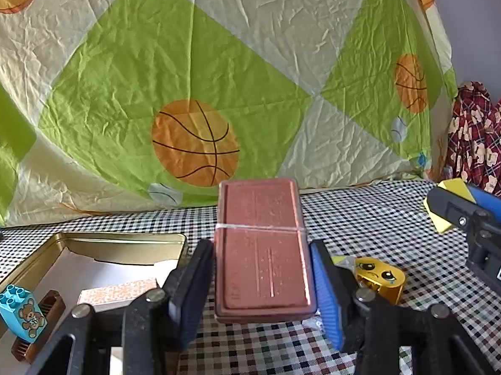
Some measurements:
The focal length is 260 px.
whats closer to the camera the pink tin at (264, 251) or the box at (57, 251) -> the pink tin
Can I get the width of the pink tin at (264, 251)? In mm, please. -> 42 millimeters
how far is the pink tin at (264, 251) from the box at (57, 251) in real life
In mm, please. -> 318 millimeters
